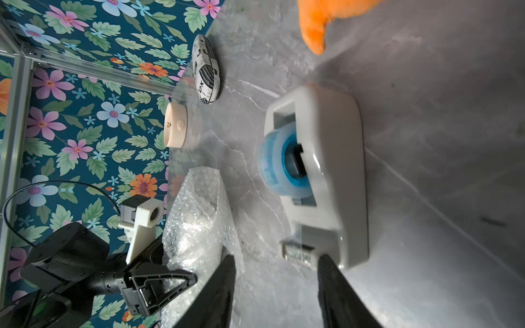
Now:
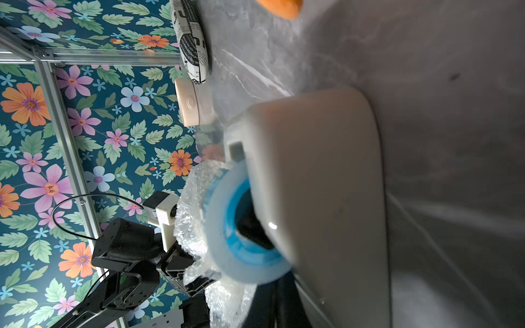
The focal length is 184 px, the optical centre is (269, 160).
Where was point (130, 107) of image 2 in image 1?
[105, 121]
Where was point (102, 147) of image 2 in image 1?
[56, 154]
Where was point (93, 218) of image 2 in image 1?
[7, 238]
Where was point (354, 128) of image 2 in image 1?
[350, 107]
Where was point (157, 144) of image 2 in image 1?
[122, 163]
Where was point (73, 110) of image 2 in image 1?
[38, 110]
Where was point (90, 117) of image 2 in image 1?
[55, 121]
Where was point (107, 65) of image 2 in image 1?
[95, 78]
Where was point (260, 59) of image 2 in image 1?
[277, 85]
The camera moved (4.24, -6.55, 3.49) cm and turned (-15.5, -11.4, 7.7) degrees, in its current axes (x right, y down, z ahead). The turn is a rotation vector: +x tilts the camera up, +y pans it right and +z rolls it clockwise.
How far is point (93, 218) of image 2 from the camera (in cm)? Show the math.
In image 1: (7, 238)
Lens distortion: small, but non-square pixels can throw off triangulation
Depth ~ 65.7 cm
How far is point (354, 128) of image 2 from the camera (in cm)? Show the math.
In image 1: (350, 107)
Lens distortion: small
Without the rotation = (350, 107) rotated by (15.5, 11.4, -7.7) degrees = (401, 18)
Parallax in y = 18 - 128 = -110 px
Pixels from centre = 18 - 160 = -142 px
Depth = (focal length * move down - pixels from centre * move ahead) / parallax = (184 * (-6.55) - (-142) * 3.49) / (-110) = (-1205.2 - (-495.58)) / (-110) = -709.62 / (-110) = 6.5 cm
